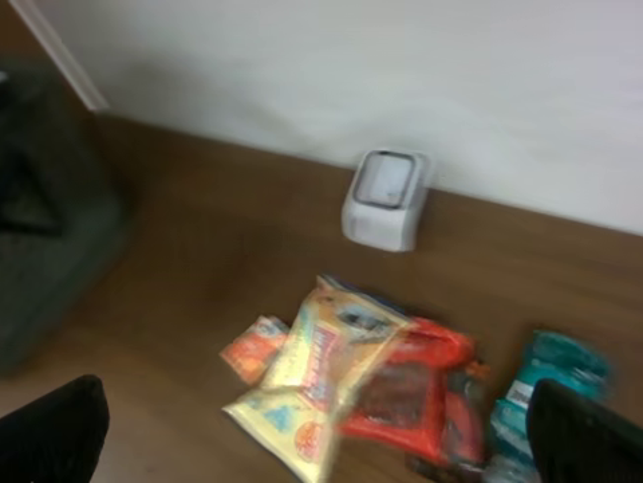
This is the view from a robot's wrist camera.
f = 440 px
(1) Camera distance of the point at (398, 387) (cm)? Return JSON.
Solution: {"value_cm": 46.5}
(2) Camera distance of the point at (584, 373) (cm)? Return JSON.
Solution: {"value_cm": 45.1}
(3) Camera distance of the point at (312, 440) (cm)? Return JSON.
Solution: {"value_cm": 45.7}
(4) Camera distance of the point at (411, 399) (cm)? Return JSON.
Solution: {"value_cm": 45.1}
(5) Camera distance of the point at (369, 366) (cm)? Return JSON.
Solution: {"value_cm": 48.7}
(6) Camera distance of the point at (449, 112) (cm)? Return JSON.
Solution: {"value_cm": 57.8}
